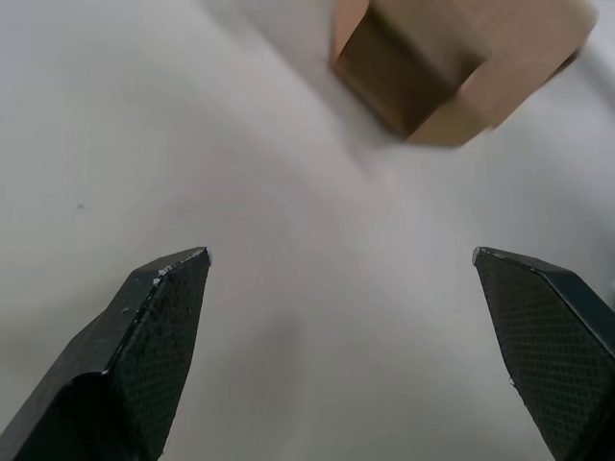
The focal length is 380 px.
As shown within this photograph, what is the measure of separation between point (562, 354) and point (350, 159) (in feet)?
0.394

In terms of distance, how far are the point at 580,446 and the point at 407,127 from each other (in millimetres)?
157

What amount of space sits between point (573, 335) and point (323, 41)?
0.562 ft

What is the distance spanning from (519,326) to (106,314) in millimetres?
82

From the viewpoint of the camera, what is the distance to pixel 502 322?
9.1 cm

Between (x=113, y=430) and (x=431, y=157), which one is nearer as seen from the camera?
(x=113, y=430)

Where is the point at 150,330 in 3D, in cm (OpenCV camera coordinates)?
(-2.8, 1.8, 6.6)

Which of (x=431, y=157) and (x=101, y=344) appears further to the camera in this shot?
(x=431, y=157)

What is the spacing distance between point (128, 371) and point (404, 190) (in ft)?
0.476

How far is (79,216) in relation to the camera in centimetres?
10.7

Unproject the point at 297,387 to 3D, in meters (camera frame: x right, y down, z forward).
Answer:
(-0.003, 0.048, 0.115)

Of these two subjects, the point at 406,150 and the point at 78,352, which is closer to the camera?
the point at 78,352

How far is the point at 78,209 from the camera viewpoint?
4.24 inches

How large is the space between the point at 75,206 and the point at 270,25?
123 millimetres

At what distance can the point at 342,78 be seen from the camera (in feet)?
0.611

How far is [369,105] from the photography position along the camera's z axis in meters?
0.188

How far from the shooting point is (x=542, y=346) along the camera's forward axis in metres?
0.073

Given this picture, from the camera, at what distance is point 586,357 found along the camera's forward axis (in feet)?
0.200

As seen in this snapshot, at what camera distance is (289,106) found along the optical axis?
0.543ft

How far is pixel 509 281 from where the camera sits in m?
0.085

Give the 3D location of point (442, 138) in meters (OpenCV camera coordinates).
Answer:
(0.070, -0.047, 0.196)
